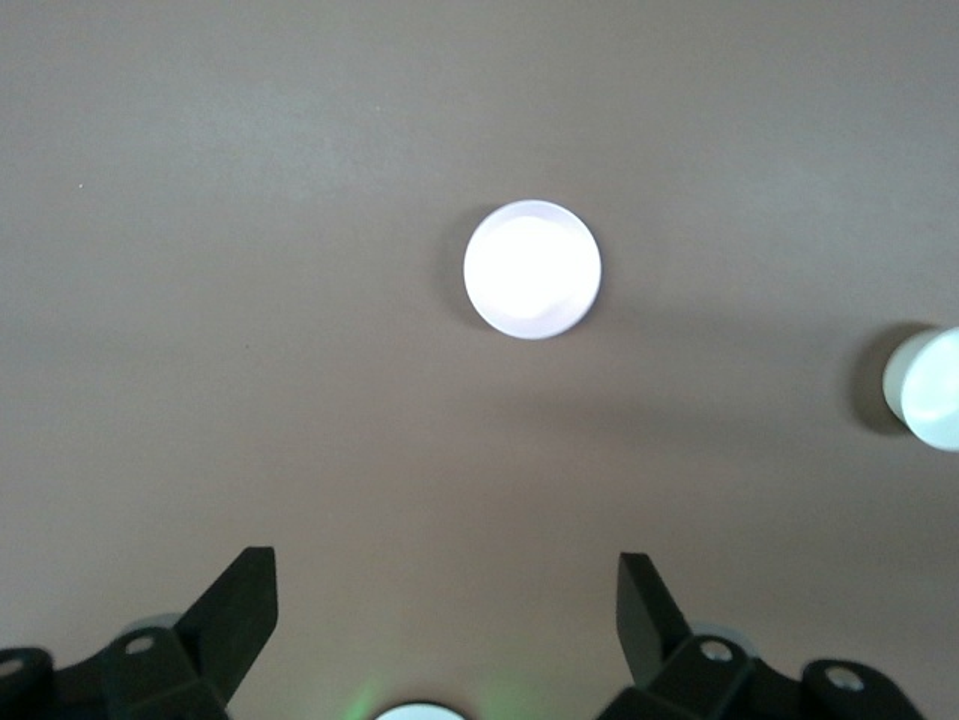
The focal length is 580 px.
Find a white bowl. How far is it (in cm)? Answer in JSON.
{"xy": [920, 378], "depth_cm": 52.8}
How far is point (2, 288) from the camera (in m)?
0.56
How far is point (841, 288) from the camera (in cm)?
55.3
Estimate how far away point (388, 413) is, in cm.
58.4
